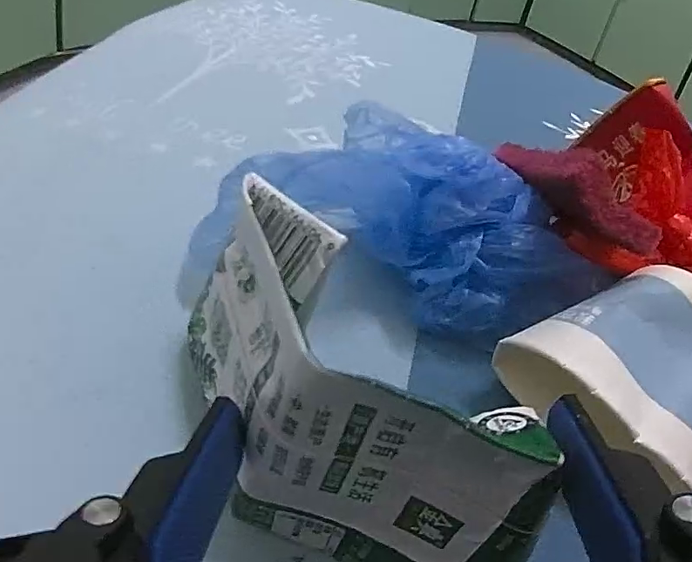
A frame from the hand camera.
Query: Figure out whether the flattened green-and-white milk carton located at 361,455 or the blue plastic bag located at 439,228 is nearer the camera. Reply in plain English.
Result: The flattened green-and-white milk carton is closer.
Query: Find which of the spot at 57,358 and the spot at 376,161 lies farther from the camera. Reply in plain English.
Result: Farther: the spot at 376,161
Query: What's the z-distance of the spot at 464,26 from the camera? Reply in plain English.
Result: It's about 225.7 cm away.
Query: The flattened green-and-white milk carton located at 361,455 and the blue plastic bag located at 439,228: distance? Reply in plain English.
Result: roughly 9.8 cm
